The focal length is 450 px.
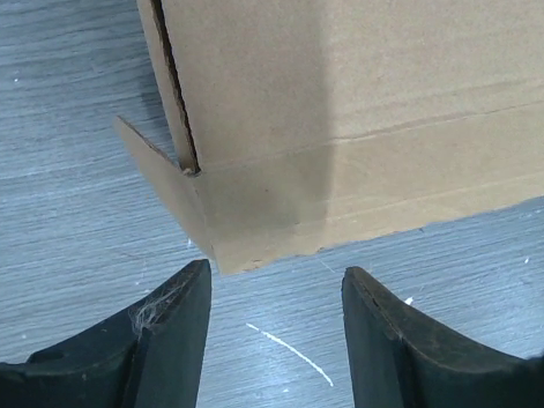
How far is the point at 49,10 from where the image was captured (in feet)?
0.57

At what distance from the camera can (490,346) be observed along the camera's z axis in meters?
0.30

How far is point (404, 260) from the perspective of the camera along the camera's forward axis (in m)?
0.26

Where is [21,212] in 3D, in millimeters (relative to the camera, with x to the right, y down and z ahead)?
(-113, 4, 204)

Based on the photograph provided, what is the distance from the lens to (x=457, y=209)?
0.16m

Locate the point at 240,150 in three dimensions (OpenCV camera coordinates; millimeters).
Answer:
(-9, -15, 132)

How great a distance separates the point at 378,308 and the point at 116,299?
0.552ft

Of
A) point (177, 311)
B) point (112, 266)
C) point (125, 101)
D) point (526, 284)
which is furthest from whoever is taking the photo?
point (526, 284)

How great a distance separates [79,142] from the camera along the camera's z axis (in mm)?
196

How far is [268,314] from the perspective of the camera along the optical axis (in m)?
0.25

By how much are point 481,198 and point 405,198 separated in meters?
0.03

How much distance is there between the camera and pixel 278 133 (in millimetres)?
132

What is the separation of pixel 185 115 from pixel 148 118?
7.7 cm

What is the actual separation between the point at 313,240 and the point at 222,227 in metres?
0.03

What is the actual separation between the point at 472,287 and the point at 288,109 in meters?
0.20

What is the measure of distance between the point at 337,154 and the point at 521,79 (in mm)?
65

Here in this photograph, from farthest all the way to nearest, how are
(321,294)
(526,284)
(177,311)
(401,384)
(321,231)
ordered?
1. (526,284)
2. (321,294)
3. (321,231)
4. (177,311)
5. (401,384)

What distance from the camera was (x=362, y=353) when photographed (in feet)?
0.36

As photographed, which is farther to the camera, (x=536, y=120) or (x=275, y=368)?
(x=275, y=368)

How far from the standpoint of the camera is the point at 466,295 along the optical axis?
0.28 meters

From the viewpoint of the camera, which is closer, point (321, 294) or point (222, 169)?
point (222, 169)

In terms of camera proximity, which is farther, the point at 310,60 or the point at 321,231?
the point at 321,231

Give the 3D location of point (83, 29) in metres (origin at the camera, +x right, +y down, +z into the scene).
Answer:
(-0.074, -0.069, 0.180)
